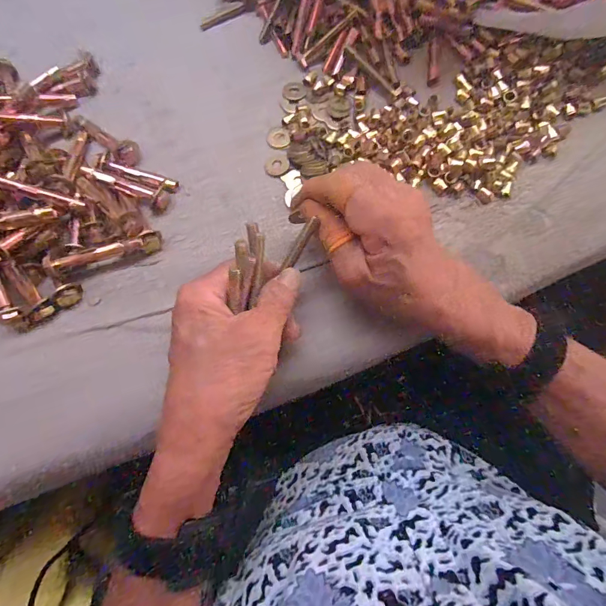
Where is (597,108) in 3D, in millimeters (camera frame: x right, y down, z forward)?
(251, -168, 313)

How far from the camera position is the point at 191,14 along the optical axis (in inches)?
13.45

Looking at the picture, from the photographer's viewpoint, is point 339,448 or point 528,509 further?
point 339,448

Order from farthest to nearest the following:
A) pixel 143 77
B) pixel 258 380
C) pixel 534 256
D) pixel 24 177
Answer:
pixel 143 77 → pixel 534 256 → pixel 24 177 → pixel 258 380

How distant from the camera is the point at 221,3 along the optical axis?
339 mm

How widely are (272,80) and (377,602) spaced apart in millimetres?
379

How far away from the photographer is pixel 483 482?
326 mm

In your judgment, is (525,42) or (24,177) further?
(525,42)

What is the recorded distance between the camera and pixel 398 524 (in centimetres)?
25.6

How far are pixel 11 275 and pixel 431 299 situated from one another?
10.69 inches

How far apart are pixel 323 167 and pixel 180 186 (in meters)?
0.12

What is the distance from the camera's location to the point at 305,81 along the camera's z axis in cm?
32.2

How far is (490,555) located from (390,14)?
41.1 cm

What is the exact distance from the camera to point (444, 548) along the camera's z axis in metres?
0.23

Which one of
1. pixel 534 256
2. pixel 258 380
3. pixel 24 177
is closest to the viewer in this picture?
pixel 258 380

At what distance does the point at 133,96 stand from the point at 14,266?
179 millimetres

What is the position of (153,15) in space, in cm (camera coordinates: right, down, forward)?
(-14.1, -27.4, 34.2)

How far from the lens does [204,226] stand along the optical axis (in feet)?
0.97

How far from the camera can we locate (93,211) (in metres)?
0.28

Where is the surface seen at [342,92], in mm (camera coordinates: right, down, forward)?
(34, -186, 322)

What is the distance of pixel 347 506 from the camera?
299mm

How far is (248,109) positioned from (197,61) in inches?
2.89

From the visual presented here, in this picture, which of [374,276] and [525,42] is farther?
[525,42]
